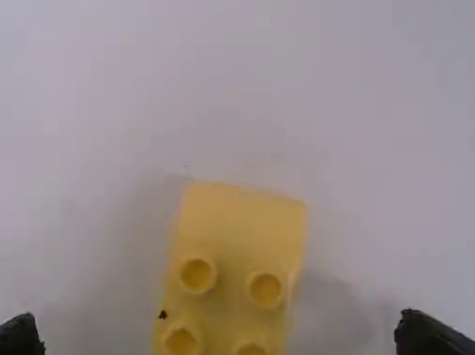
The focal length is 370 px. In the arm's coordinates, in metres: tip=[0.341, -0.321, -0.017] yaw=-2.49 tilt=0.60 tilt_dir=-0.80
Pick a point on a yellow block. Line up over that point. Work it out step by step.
Yellow block: pixel (228, 286)
Where the gripper would land: (223, 322)
Error right in the image ~ 0.003 m
Error up in the image ~ 0.012 m
Image right, in the arm's axes = (cos(yaw), sin(yaw)) = (cos(-2.49), sin(-2.49)) = (-0.795, -0.606)
Image up, in the arm's axes = (-sin(yaw), cos(yaw)) = (0.606, -0.795)
Move = error right * image right + error up * image up = 0.003 * (-0.795, -0.606) + 0.012 * (0.606, -0.795) = (0.005, -0.011) m
New position = tip + move = (0.341, -0.321) + (0.005, -0.011) = (0.346, -0.332) m
Length of the move = sqrt(0.005**2 + (-0.011)**2) = 0.012 m
Already lined up (within 0.02 m)? 0.012 < 0.02, so yes
